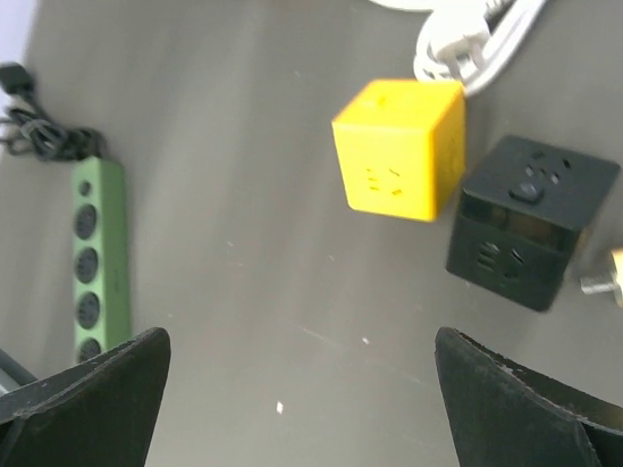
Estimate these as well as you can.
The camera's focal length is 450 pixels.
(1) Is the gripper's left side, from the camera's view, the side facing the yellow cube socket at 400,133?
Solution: no
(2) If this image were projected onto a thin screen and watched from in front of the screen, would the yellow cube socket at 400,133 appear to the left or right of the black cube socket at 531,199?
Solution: left
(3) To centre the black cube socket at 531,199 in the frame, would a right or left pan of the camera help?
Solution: right
